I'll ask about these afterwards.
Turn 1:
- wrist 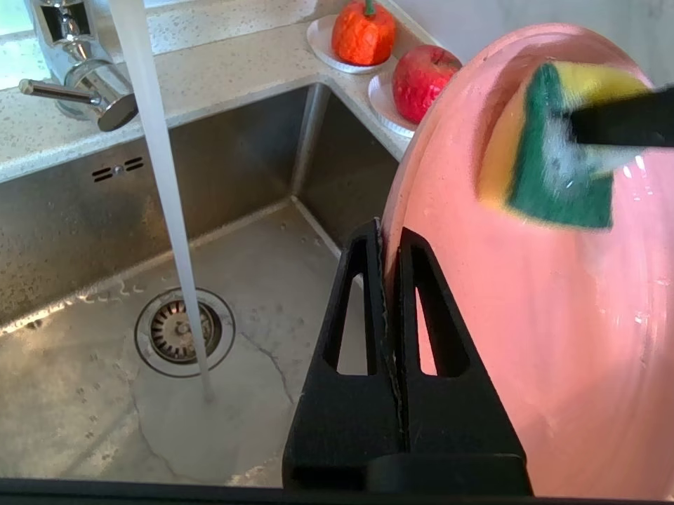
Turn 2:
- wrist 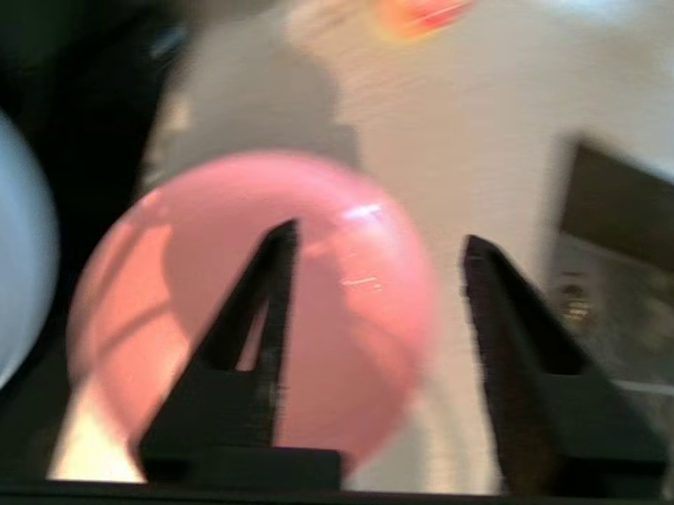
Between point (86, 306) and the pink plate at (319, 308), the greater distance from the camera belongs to the pink plate at (319, 308).
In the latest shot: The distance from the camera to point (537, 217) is 14.1 inches.
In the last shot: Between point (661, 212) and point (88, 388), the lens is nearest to point (88, 388).
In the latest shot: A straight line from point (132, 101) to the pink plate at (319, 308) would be 6.5 inches long.
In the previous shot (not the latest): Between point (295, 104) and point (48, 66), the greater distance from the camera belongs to point (295, 104).
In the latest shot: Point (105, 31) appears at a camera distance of 10.3 inches.
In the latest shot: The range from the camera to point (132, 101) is 10.4 inches.
